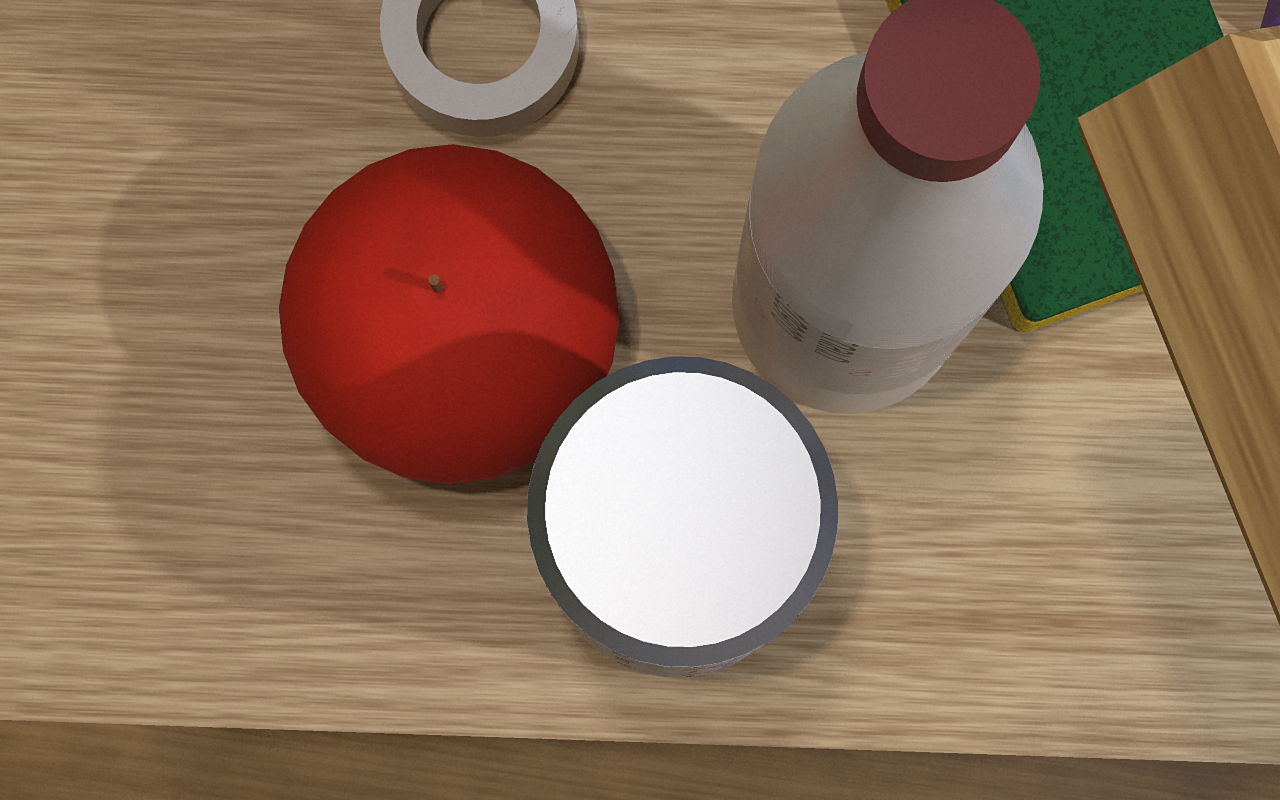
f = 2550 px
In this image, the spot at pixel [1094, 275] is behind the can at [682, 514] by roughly 105 millimeters.
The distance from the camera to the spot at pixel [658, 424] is 537 millimeters.
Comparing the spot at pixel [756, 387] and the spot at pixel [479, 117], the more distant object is the spot at pixel [479, 117].
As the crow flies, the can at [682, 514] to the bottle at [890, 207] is 92 millimeters.
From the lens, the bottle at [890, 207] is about 477 millimeters away.
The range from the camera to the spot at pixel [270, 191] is 668 millimeters.
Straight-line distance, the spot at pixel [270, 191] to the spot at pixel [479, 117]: 61 millimeters.
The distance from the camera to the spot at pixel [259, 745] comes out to 1398 millimeters.
